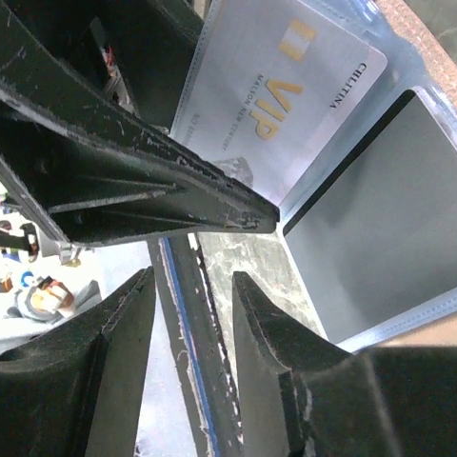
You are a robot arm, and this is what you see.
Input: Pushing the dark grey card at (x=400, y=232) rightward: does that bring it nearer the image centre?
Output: No
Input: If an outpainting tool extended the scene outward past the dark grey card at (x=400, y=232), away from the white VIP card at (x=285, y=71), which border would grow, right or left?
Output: Right
